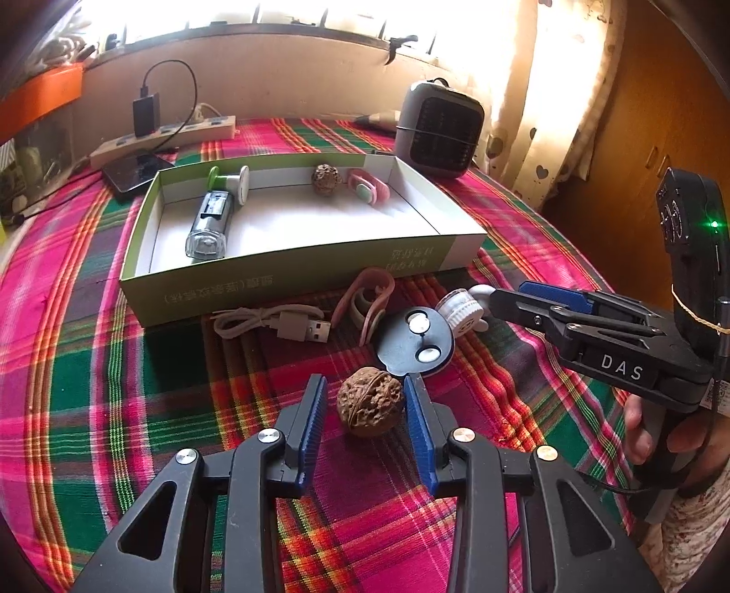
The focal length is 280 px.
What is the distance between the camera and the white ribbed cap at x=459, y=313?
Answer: 15.1 cm
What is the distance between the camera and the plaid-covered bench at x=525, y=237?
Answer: 30.6 cm
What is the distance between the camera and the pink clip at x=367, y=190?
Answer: 24.6 cm
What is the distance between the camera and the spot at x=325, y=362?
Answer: 13.9 cm
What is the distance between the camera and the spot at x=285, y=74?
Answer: 40.4 cm
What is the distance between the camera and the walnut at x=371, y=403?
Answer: 10.7 cm
